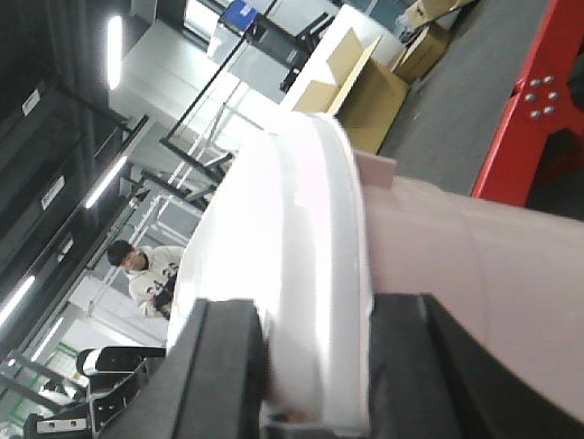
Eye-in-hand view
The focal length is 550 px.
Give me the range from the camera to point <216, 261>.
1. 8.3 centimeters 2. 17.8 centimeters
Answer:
2
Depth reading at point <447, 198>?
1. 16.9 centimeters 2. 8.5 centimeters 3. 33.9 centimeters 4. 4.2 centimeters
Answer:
1
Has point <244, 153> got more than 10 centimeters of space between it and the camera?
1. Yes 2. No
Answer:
1
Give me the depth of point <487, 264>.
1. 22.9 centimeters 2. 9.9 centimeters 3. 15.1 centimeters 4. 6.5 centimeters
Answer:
3
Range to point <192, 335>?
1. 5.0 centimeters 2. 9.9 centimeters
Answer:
2
